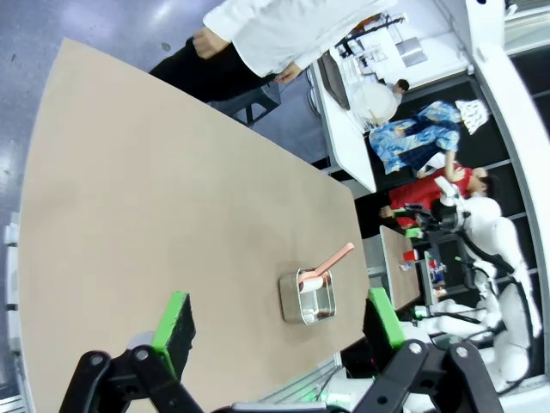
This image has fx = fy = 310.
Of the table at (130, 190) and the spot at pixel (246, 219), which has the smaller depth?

The table at (130, 190)

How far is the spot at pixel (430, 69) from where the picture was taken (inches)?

156.6 inches

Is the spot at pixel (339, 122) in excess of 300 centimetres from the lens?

Nope

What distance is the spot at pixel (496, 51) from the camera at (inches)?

139.0 inches

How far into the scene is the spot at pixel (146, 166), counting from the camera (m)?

0.460 metres

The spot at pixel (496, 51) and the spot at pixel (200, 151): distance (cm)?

524.8 centimetres

